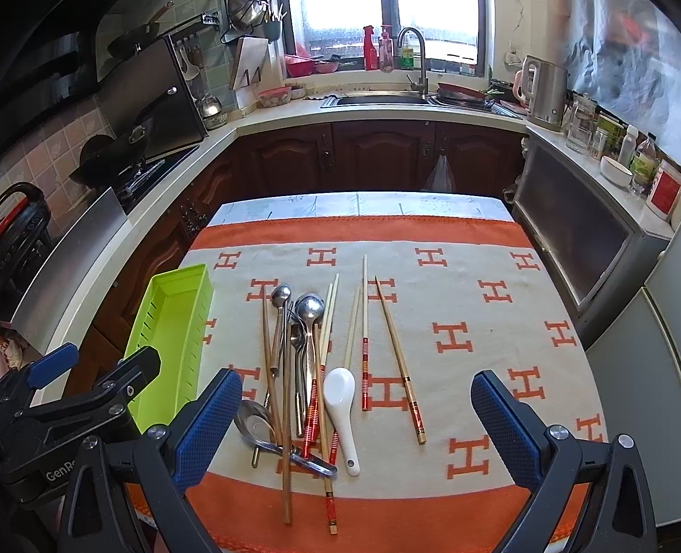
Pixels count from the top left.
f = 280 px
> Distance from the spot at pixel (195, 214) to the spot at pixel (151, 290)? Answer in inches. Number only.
15.0
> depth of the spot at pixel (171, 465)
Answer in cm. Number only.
5.6
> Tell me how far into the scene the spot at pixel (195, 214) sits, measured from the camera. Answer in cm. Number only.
70.6
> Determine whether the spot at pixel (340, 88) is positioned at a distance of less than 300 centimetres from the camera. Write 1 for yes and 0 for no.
1
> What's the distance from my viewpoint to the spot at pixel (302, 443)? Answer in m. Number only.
0.256
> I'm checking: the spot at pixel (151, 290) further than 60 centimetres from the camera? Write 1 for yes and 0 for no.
0
